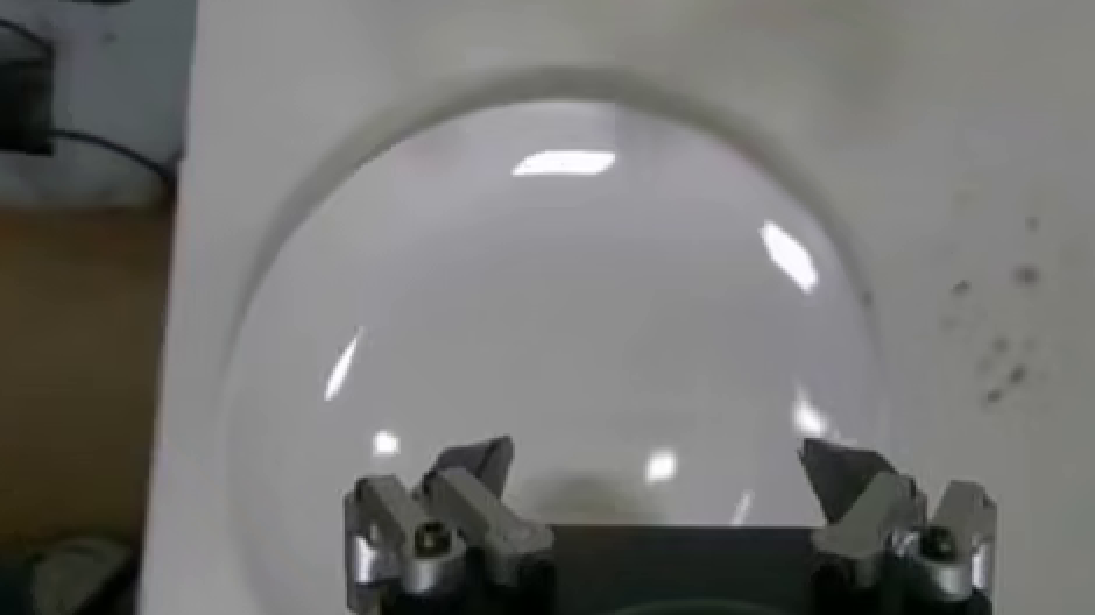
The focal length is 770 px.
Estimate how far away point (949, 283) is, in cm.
42.4
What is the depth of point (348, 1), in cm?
37.3
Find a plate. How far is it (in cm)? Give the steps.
Pixel: (571, 310)
Opposite edges: (229, 438), (840, 259)
Size in pixels = √((840 - 229)² + (438 - 259)²) = 637 px
True size ≈ 30.1 cm
Distance from the camera = focal length × true size / size in pixels = 770 × 30.1 / 637 = 36.4 cm
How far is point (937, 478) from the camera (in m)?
0.424
